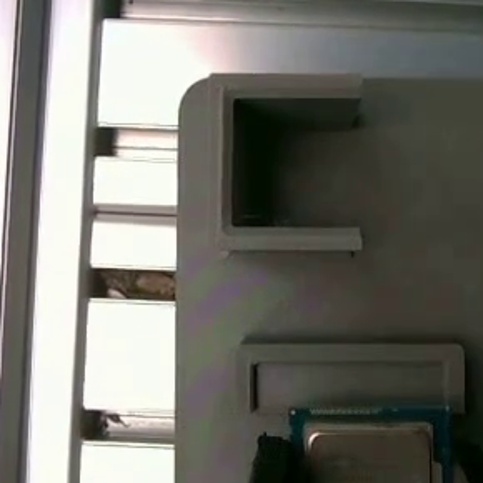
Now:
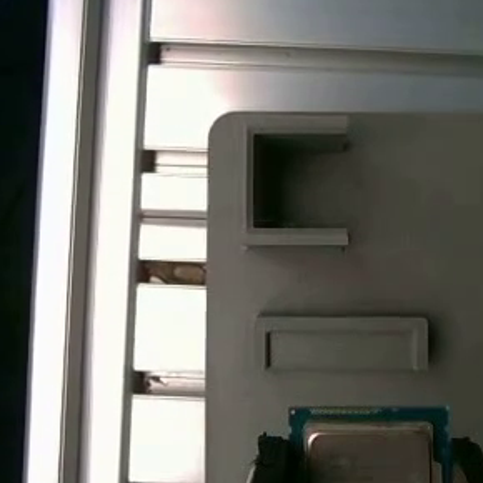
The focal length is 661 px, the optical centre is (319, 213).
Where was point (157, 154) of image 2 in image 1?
[116, 132]
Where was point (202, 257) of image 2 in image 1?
[171, 264]
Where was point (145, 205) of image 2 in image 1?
[100, 198]
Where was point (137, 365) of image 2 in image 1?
[88, 402]
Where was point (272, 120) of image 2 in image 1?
[260, 83]
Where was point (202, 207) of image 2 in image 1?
[172, 200]
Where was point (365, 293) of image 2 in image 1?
[381, 312]
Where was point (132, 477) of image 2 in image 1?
out of view
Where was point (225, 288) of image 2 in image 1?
[200, 305]
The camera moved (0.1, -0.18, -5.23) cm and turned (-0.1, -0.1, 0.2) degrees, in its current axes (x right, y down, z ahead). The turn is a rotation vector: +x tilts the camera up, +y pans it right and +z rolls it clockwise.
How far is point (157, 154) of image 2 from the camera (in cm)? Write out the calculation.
Same point in image 1: (116, 132)
Lens distortion: small
Without the rotation = (116, 132) rotated by (0.1, 0.1, -0.2) degrees = (117, 132)
Disparity in x = 117 − 157 = -40 px
Pixels from centre = 117 − 319 = -202 px
Depth = (focal length × move right − pixels from centre × move ahead) / disparity = (661 × 0.1 − (-202) × (-5.23)) / (-40) = (66.1 − 1056.46) / (-40) = -990.36 / (-40) = 24.8 cm
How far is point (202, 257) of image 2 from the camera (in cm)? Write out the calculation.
Same point in image 1: (171, 264)
Lens distortion: small
Without the rotation = (171, 264) rotated by (0.1, 0.1, -0.2) degrees = (172, 263)
Disparity in x = 172 − 202 = -30 px
Pixels from centre = 172 − 319 = -147 px
Depth = (focal length × move right − pixels from centre × move ahead) / disparity = (661 × 0.1 − (-147) × (-5.23)) / (-30) = (66.1 − 768.81) / (-30) = -702.71 / (-30) = 23.4 cm
